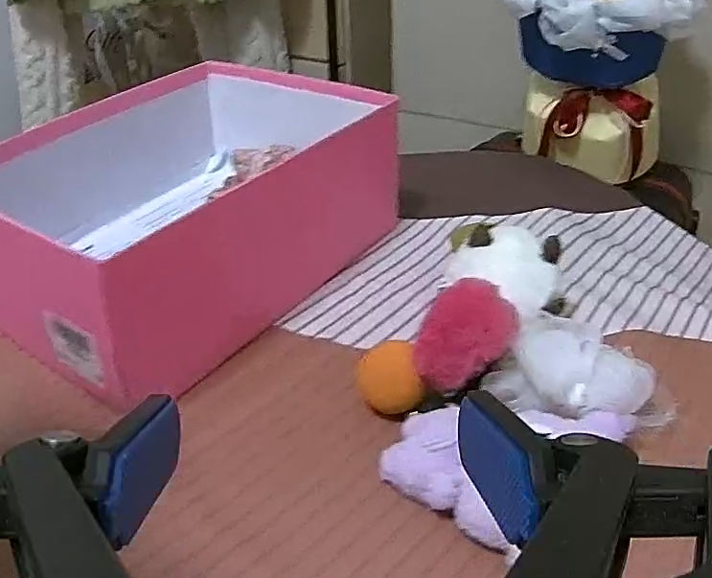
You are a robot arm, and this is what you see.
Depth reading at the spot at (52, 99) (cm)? 114.7
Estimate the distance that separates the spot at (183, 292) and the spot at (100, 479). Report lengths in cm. 29.8
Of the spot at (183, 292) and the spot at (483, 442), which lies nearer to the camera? spot at (483, 442)
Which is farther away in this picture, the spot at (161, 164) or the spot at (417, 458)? spot at (161, 164)
